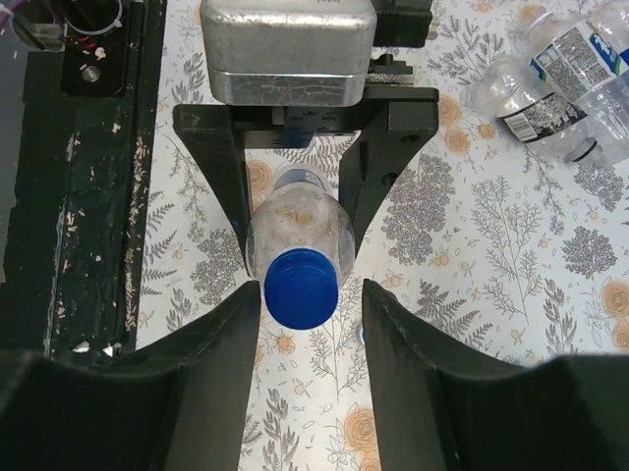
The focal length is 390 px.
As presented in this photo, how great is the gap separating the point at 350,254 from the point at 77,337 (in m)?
0.338

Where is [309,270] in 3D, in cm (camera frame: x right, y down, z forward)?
(-0.2, 1.2, 14.9)

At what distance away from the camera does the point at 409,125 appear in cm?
15.1

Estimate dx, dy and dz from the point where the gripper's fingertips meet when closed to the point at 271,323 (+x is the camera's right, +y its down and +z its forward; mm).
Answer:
(-43, 68, 252)

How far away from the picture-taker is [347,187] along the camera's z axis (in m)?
0.220

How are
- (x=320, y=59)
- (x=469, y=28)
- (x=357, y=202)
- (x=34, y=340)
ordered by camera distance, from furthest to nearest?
(x=469, y=28)
(x=34, y=340)
(x=357, y=202)
(x=320, y=59)

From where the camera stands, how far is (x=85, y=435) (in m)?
0.043

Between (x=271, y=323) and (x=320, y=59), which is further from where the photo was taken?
(x=271, y=323)

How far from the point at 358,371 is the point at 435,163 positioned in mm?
247

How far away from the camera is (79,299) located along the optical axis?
40.0 cm

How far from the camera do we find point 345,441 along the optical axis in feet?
1.258

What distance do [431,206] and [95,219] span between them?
14.57 inches

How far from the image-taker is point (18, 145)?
423 millimetres

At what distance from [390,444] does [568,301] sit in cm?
41.9

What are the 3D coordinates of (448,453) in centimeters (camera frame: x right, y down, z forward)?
(2.1, 3.4, 6.1)

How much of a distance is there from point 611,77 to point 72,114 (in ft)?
1.928

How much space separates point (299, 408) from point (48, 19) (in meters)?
0.537

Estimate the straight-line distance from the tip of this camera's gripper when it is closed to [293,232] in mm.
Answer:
40

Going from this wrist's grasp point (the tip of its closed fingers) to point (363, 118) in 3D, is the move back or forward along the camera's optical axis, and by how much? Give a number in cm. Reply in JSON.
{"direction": "forward", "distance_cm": 2.4}

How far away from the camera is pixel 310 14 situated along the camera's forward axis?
0.086 meters

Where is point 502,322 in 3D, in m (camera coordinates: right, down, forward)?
(0.202, 0.089, 0.413)

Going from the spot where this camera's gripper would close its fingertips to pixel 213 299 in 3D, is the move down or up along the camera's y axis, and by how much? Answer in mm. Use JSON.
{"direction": "down", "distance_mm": 44}

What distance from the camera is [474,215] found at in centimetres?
43.4

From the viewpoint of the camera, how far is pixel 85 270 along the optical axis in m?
0.406

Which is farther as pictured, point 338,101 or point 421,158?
point 421,158

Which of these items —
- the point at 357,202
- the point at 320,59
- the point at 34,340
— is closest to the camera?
the point at 320,59
